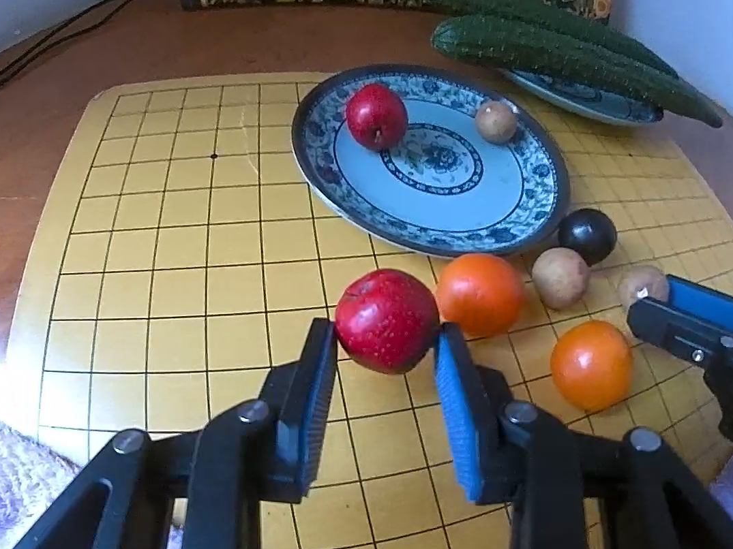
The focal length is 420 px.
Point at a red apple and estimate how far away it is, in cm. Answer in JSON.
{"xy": [387, 330], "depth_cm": 10.7}
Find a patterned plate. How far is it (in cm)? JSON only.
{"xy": [543, 196], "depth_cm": 20.8}
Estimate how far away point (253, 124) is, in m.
0.221
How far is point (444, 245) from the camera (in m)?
0.175
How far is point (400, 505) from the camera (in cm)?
11.4
